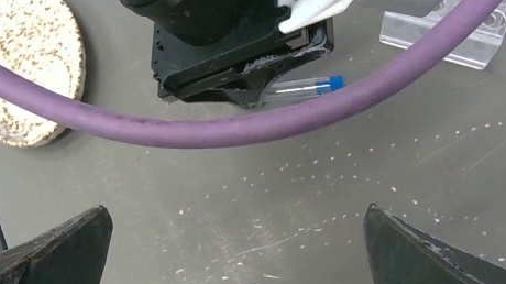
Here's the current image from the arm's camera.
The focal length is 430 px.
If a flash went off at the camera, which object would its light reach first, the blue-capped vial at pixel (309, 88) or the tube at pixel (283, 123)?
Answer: the tube
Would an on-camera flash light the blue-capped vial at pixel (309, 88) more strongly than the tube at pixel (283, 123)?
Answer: no
